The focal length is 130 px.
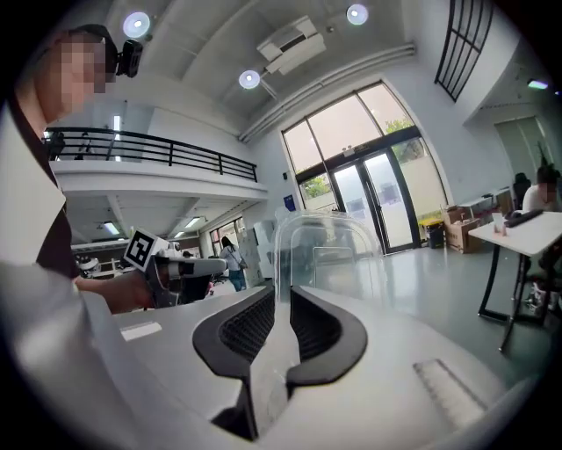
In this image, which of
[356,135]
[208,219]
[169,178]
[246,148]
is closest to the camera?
[169,178]

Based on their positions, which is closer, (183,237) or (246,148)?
(246,148)

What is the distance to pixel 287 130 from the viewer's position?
3747 mm

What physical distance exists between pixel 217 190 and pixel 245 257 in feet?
7.637

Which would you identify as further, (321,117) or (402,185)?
(321,117)

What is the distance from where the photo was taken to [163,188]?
1.819 m

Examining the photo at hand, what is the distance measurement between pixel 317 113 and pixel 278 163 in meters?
1.910

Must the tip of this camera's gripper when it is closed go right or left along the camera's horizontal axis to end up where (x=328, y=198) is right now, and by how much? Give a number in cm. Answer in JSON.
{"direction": "right", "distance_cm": 116.8}

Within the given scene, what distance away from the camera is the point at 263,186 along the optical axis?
3.940 m

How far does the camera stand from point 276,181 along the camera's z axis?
379.7 centimetres

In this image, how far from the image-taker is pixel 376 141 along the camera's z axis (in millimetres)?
2445

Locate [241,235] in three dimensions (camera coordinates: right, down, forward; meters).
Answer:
(-1.362, 0.428, 4.175)

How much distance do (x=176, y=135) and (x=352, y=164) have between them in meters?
4.279

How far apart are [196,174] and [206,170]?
0.561 metres

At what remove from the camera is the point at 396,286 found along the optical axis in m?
1.392

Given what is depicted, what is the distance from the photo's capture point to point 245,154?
13.291ft

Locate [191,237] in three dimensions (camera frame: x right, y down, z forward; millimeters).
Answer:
(-4746, 825, 6096)

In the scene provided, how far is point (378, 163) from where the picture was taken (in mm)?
2552

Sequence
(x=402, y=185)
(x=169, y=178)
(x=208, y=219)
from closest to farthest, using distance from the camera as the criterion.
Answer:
(x=169, y=178) → (x=402, y=185) → (x=208, y=219)

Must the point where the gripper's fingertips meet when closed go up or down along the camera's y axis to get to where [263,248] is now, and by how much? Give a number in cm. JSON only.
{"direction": "down", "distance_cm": 68.0}

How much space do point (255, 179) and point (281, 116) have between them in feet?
6.954

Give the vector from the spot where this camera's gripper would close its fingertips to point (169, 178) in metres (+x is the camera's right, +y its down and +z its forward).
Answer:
(-2.053, -0.831, 1.795)

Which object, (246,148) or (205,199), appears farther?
(246,148)

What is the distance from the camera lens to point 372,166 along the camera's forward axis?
2626 millimetres

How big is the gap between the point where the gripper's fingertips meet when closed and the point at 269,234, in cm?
363.0

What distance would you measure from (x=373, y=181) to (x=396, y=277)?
2113 millimetres

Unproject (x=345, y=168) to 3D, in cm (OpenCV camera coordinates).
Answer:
(154.2, -132.6, 298.1)
